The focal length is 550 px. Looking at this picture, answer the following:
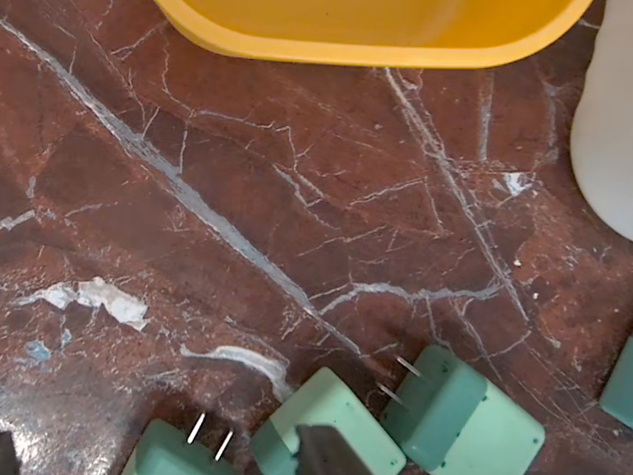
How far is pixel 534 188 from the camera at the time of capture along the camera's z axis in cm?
28.2

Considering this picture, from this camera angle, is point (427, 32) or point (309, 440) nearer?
point (309, 440)

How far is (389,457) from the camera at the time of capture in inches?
9.62

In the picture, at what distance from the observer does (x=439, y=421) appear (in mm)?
249

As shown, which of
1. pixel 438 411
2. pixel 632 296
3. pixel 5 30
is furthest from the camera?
pixel 632 296

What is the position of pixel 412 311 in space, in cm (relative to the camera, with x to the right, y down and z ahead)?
(3.7, 2.8, 27.0)

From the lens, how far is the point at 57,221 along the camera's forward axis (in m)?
0.216

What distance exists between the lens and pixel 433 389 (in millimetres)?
252

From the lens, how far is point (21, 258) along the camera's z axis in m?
0.213

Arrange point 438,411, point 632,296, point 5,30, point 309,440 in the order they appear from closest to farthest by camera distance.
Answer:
point 309,440 → point 5,30 → point 438,411 → point 632,296

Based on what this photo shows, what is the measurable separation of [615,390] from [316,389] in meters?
0.132

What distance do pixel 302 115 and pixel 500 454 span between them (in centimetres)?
14.5

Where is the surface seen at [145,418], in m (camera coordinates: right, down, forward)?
(-0.073, 0.072, 0.238)

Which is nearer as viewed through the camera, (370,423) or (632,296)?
(370,423)

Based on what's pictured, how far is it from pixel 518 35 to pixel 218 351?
0.520ft

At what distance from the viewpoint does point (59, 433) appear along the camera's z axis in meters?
0.227

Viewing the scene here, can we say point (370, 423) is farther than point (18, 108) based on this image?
Yes

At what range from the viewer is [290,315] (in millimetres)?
253

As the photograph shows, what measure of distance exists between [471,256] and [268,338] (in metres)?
0.096

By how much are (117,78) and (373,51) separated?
0.107m

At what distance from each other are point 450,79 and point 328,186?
2.77 inches

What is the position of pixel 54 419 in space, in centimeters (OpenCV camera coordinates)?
(-11.0, 7.3, 22.5)

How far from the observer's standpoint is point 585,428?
0.991ft
